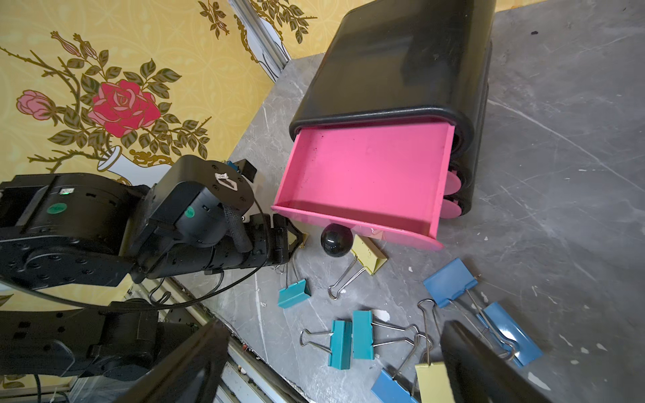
Q1. How far is the yellow clip at (370, 256) in front of your fingers, counting only the gripper's forward direction (centimetres)?
A1. about 18.9 centimeters

Q2. how far ahead along the gripper direction is the blue clip at (446, 284)
I need it in centimetres.
A2. about 13.6 centimeters

Q3. Left or right: where is the yellow clip at (370, 256) relative to the jaws?
A3. right

Q4. In this wrist-cam shot, is the blue clip at (446, 284) on the left or the right side of the fingers?
A4. right

